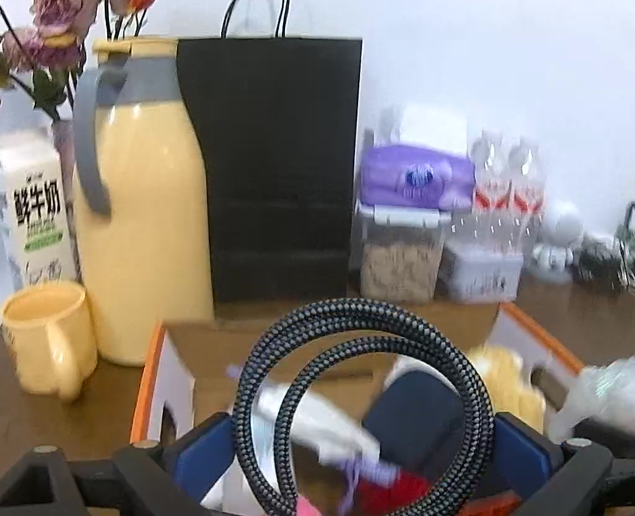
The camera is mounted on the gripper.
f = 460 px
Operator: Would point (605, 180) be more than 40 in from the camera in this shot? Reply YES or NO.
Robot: NO.
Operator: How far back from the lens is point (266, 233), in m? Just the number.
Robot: 0.560
